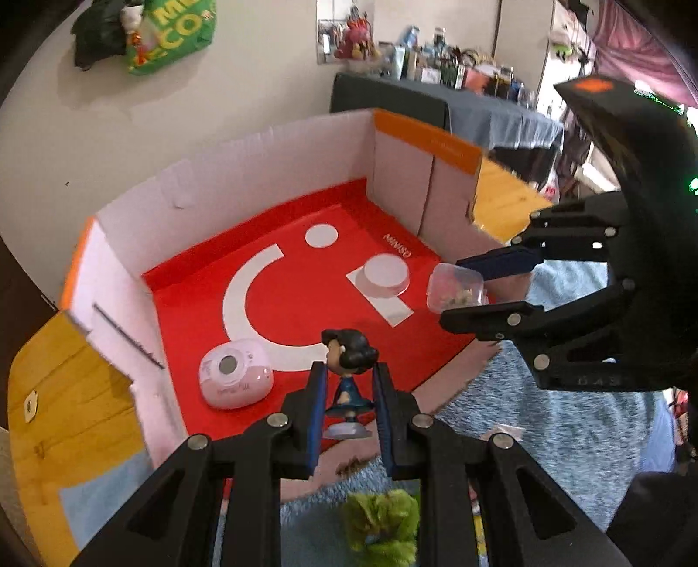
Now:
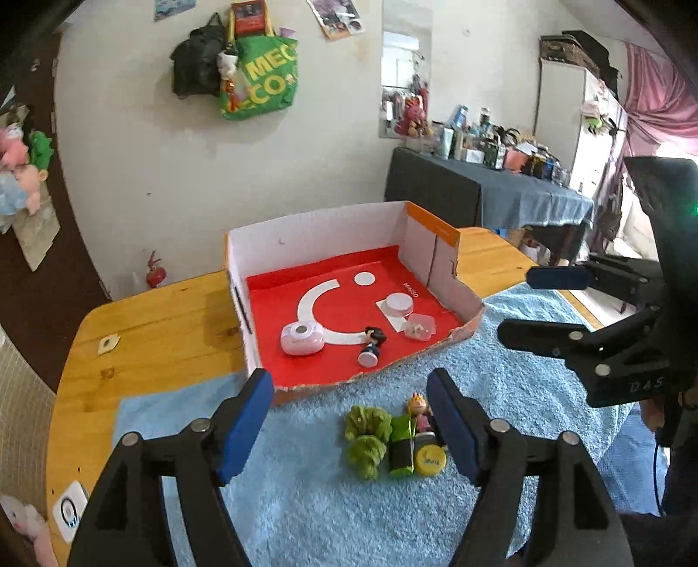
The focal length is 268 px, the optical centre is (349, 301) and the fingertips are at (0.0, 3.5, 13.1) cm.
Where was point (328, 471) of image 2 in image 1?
out of view
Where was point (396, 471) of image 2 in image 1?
out of view
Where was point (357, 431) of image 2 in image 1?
[365, 537]
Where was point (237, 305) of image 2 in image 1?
[111, 338]
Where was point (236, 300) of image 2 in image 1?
[109, 330]
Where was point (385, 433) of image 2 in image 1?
[412, 528]
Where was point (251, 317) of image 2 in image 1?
[157, 340]
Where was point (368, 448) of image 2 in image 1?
[391, 562]
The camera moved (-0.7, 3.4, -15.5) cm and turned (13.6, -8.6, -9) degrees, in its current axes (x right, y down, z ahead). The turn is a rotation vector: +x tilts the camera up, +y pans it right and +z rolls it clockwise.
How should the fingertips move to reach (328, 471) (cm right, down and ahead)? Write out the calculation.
Match in image 1: out of view, so can't triangulate
Depth ≈ 21.1 cm
Right of the camera ≈ -1.9 cm
Down from the camera ≈ 15.7 cm
Offset = (right, down, depth) - fingertips = (-1.9, 15.7, 21.1) - (0.0, 3.5, 13.1) = (-1.9, 12.2, 8.0) cm
Between the fingers? no
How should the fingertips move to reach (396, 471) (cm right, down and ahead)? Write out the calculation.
Match in image 1: out of view, so can't triangulate
Depth ≈ 20.4 cm
Right of the camera ≈ 4.3 cm
Down from the camera ≈ 15.3 cm
Offset = (right, down, depth) - fingertips = (4.3, 15.3, 20.4) - (0.0, 3.5, 13.1) = (4.3, 11.8, 7.3) cm
Between the fingers? no
